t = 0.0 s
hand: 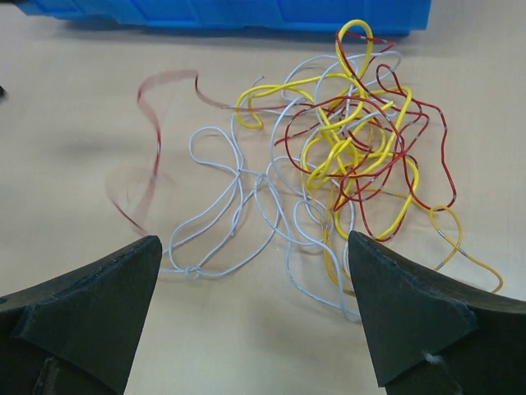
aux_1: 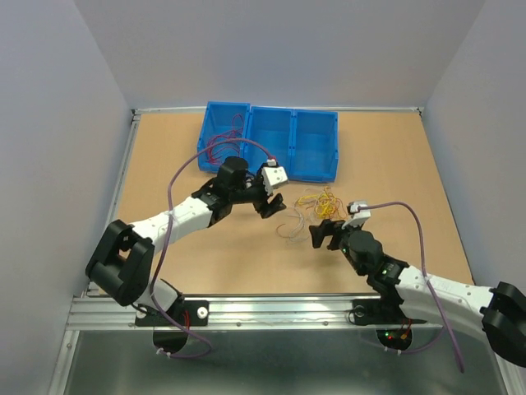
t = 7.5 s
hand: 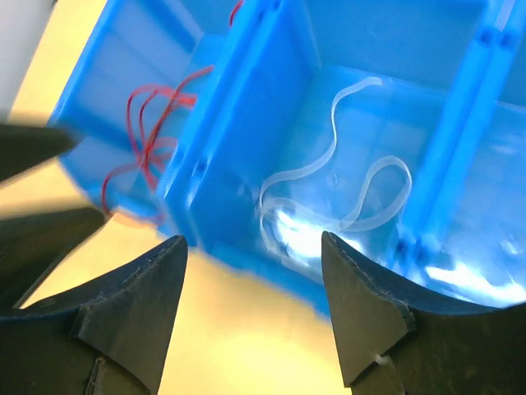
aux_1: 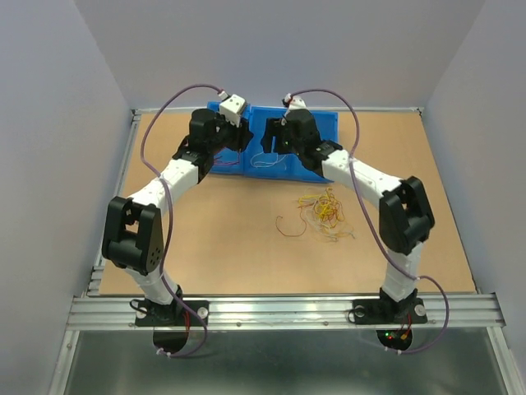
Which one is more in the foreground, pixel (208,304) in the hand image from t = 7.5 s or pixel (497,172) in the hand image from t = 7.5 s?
pixel (497,172) in the hand image from t = 7.5 s
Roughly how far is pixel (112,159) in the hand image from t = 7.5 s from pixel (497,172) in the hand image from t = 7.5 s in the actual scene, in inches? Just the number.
14.2
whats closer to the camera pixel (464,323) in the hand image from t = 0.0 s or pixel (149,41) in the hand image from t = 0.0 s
pixel (464,323) in the hand image from t = 0.0 s
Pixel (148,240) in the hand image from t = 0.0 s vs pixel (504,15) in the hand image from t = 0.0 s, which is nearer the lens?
pixel (148,240) in the hand image from t = 0.0 s
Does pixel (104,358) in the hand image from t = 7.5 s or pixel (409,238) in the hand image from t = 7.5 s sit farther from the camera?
pixel (409,238) in the hand image from t = 7.5 s
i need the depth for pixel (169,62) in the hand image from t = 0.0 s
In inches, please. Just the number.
13.0
